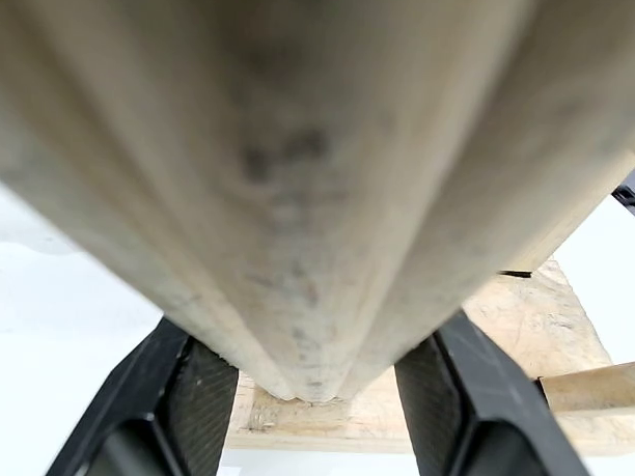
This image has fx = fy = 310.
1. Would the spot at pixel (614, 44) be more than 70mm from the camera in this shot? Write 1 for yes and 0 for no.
0
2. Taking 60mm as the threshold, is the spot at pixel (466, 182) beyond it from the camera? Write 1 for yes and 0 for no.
0
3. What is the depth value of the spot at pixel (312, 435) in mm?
115mm
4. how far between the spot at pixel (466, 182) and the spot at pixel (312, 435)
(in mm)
114mm
